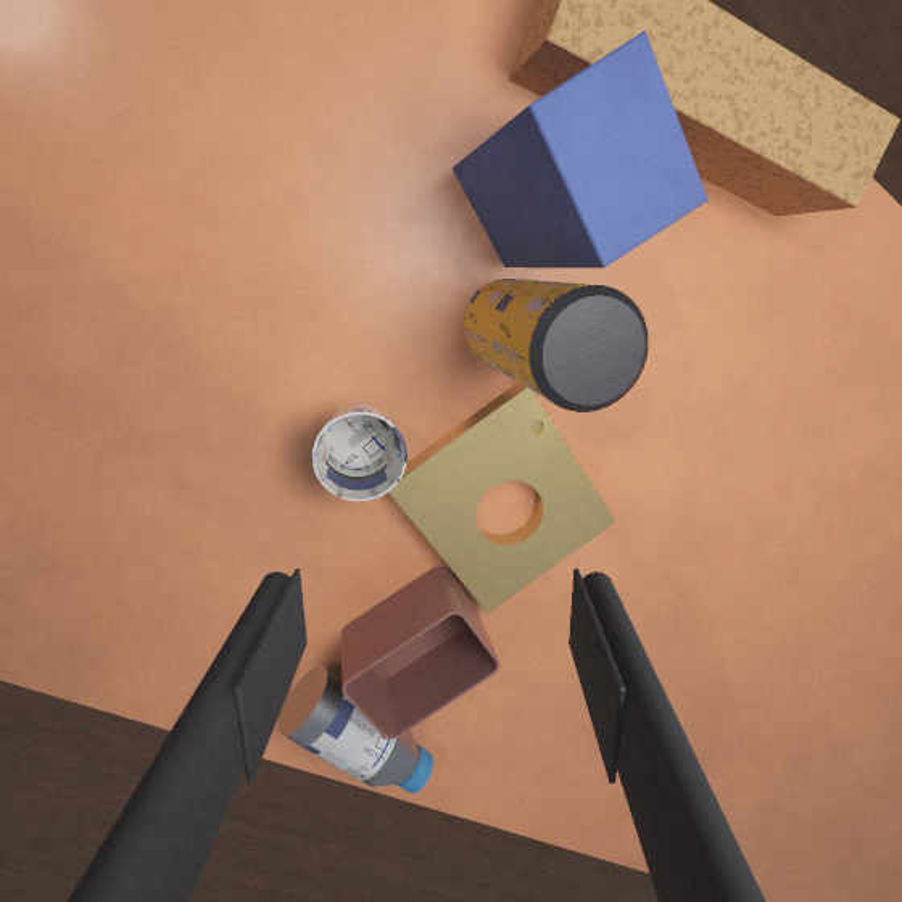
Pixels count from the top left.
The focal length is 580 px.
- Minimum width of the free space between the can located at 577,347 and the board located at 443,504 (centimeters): 1.3
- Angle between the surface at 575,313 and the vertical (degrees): 89
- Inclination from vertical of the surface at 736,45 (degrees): 90
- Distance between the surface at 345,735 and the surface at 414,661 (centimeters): 7.0
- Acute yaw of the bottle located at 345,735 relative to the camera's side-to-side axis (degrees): 45
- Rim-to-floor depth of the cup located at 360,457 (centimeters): 4.3
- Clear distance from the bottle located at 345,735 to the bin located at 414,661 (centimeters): 0.5
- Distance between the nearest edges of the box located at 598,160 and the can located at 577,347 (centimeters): 0.6
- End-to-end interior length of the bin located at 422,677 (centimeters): 8.5
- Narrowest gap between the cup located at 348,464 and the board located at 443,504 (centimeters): 1.1
